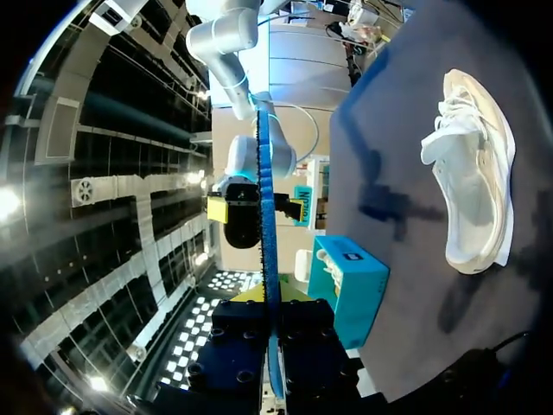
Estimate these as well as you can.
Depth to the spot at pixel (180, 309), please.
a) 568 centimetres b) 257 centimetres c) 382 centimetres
a)
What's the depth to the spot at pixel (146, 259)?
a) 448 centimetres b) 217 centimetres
a)
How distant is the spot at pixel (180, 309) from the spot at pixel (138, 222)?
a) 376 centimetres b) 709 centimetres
a)
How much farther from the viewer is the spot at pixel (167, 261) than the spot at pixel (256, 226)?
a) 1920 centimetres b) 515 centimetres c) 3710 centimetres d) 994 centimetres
b)
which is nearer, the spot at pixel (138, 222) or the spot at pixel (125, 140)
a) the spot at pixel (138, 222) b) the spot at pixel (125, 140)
b)
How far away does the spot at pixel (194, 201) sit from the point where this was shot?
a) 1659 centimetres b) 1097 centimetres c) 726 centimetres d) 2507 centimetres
c)
